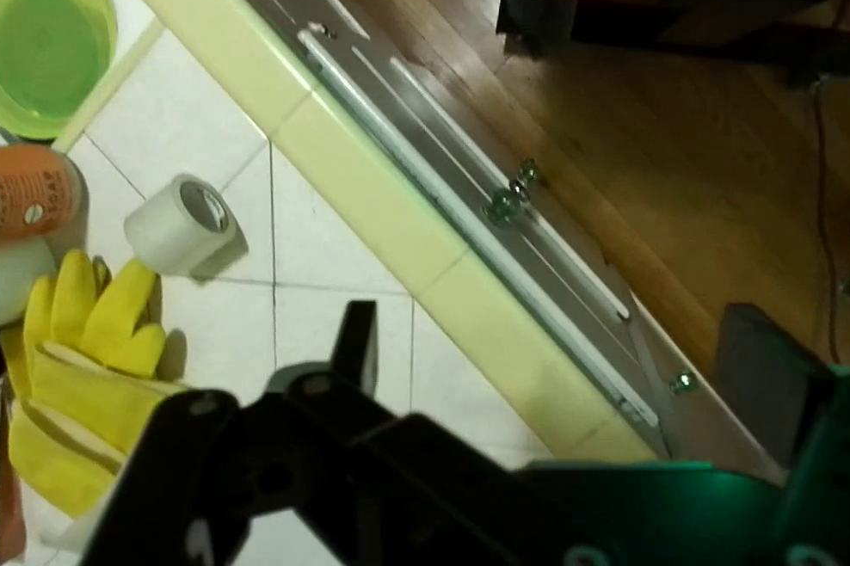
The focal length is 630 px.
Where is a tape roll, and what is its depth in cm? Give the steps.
Position in the image: (180, 222)
Edge pixels: (138, 260), (220, 195)
Apparent size = √((220 - 138)² + (260 - 195)²) = 105 px
Actual size ≈ 7.3 cm
Distance = focal length · actual size / apparent size = 630 · 7.3 / 105 = 43.8 cm
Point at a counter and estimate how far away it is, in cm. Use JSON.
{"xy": [335, 243], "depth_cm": 46.4}
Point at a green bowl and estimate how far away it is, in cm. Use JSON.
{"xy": [43, 46], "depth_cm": 61.5}
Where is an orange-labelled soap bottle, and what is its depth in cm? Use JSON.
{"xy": [12, 192], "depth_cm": 42.7}
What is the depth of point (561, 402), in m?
0.449
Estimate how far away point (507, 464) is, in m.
0.472
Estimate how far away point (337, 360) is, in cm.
12.8
